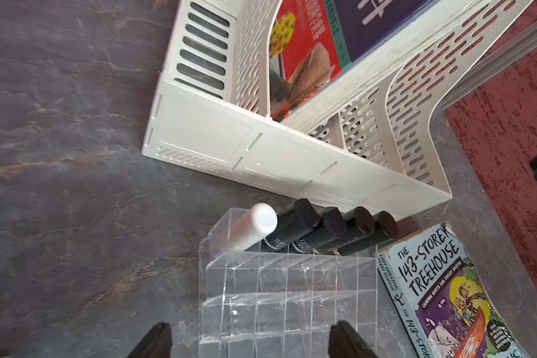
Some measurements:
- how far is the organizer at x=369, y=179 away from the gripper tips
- 217 mm
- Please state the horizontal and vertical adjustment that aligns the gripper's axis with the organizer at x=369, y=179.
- right: 120 mm / down: 28 mm
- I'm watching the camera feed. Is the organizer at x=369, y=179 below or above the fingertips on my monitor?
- above
